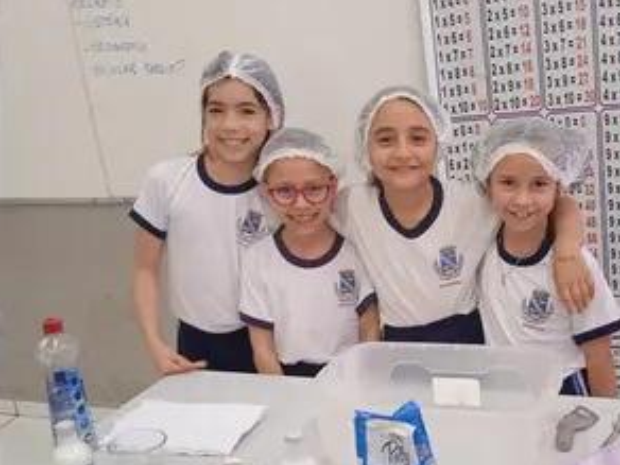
Query: I'd like the distance from the camera to the plastic storage box located at (446, 425). Round it. Reply in plain English.
Result: I'd say 6 feet.
